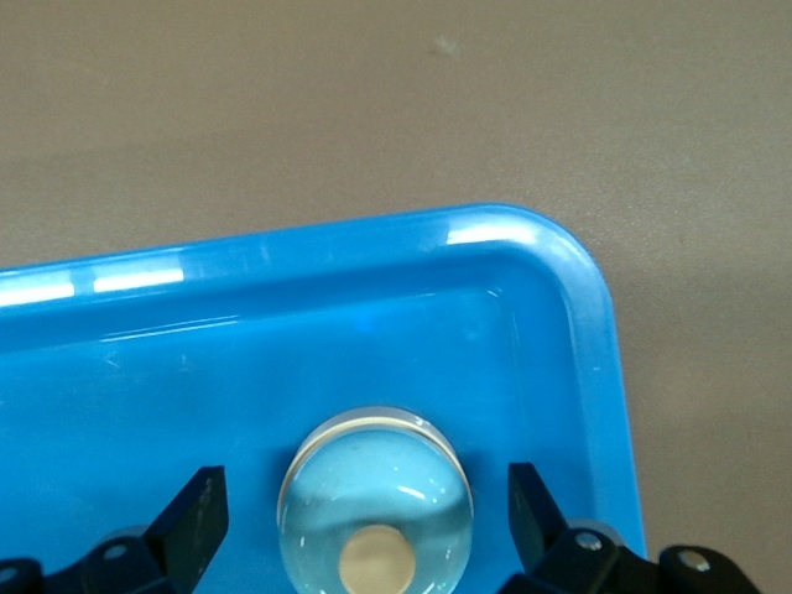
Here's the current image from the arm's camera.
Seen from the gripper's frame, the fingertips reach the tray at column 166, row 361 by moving 2.7in to the left, 1.5in up and 0.3in forward.
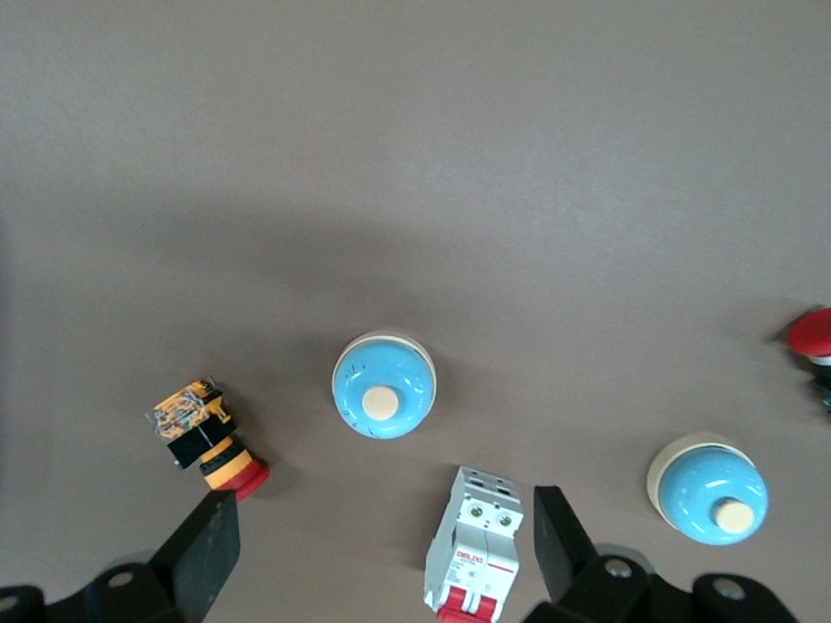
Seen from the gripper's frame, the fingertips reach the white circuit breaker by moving 1.6in to the right, 3.6in down and 3.7in forward.
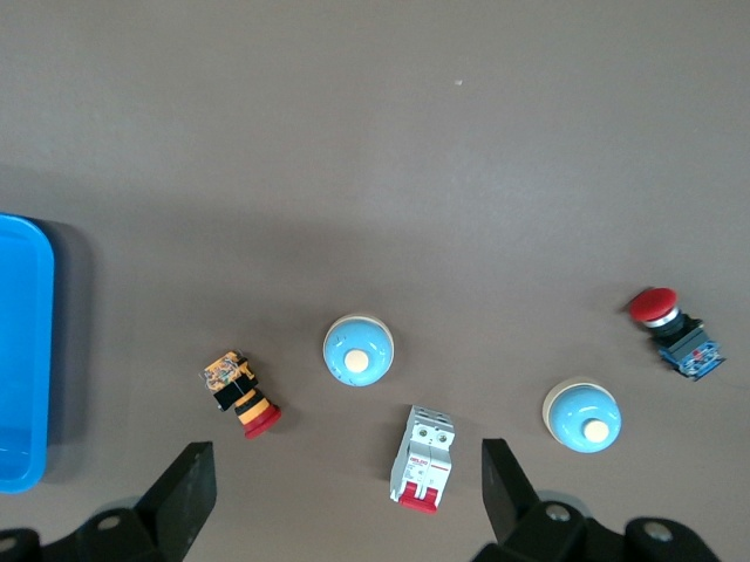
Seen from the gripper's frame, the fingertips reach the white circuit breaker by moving 1.9in to the right, 4.6in down and 7.5in forward.
